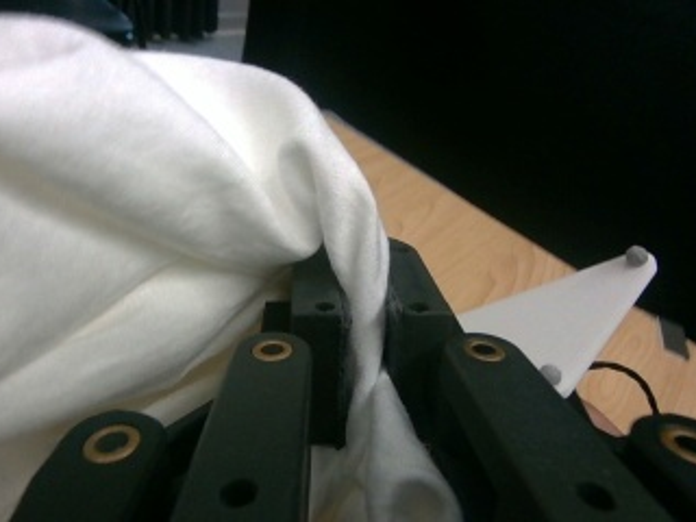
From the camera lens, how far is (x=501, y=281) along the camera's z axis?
445mm

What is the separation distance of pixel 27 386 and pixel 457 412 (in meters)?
0.09

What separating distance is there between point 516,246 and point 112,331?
457mm

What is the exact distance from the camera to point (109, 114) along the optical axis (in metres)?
0.09

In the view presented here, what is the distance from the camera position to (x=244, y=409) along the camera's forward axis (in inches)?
2.34

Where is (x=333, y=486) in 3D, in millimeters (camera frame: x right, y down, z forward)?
(-3, 40, 83)

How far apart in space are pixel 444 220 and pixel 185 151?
16.64 inches

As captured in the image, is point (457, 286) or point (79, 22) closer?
point (457, 286)

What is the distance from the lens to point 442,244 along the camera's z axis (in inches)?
18.29

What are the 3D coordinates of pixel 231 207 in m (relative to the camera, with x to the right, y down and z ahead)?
(-0.025, -0.011, 0.097)

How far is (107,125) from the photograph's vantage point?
0.09 meters

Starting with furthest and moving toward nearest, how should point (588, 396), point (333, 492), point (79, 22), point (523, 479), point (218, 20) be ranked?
point (218, 20) → point (79, 22) → point (588, 396) → point (333, 492) → point (523, 479)

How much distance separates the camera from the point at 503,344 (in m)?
0.08

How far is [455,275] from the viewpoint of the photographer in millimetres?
435

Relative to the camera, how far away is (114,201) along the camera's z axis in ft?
0.30

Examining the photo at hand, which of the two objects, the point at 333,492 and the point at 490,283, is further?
the point at 490,283

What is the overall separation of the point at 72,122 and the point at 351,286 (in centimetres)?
6.3

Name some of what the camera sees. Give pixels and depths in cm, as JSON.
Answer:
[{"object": "cloth", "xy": [116, 249], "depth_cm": 9.8}]
